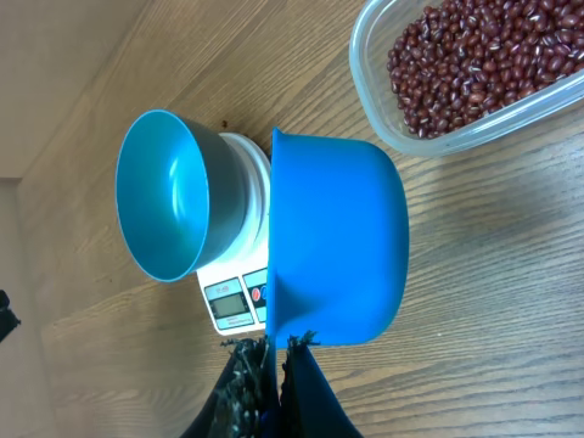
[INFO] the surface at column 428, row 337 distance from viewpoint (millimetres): 324
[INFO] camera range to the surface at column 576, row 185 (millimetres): 255
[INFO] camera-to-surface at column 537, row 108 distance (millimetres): 208
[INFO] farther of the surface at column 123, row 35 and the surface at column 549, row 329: surface at column 123, row 35
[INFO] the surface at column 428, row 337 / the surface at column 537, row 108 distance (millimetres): 194
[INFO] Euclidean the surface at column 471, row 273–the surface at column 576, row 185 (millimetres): 90
